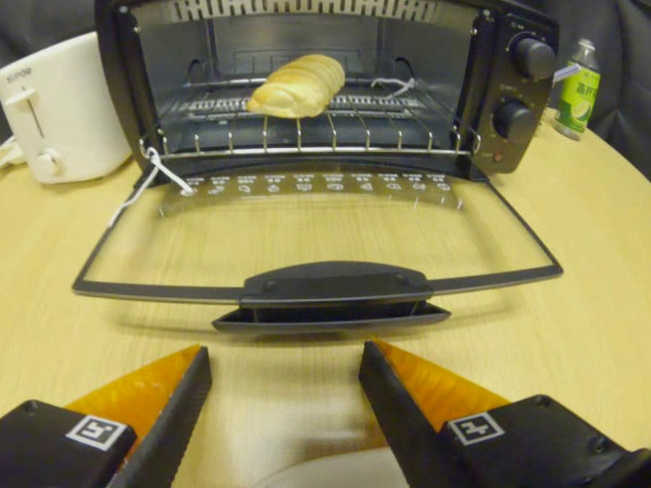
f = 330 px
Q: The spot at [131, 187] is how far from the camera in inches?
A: 10 inches
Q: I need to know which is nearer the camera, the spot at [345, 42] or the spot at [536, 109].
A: the spot at [536, 109]
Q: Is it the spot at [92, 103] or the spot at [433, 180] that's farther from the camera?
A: the spot at [433, 180]
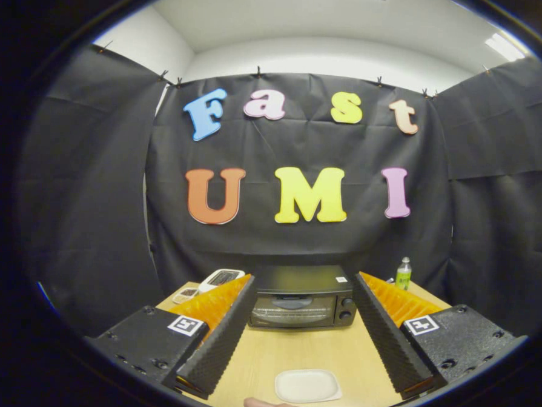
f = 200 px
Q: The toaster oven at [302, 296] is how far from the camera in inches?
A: 19 inches
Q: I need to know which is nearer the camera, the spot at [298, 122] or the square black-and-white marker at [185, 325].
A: the square black-and-white marker at [185, 325]
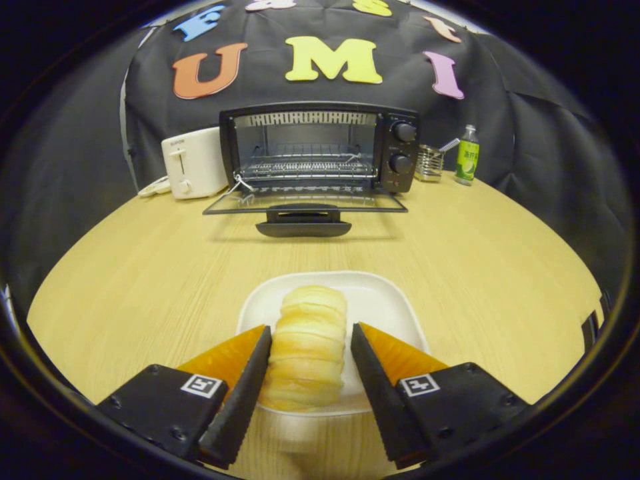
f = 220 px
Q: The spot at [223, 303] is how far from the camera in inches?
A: 7 inches
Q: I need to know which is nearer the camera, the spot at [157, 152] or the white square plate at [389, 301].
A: the white square plate at [389, 301]
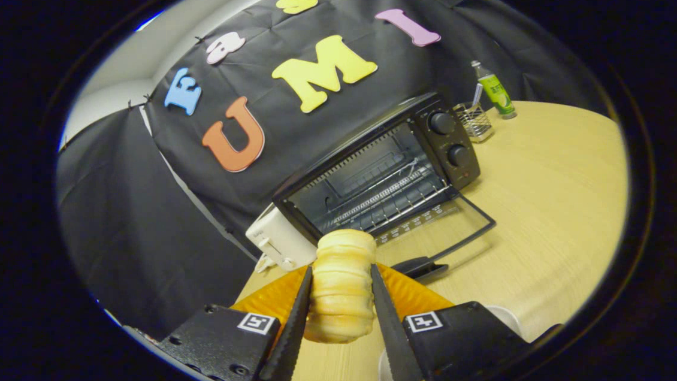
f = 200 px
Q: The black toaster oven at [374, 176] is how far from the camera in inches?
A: 20 inches
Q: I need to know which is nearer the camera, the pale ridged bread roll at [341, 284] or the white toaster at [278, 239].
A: the pale ridged bread roll
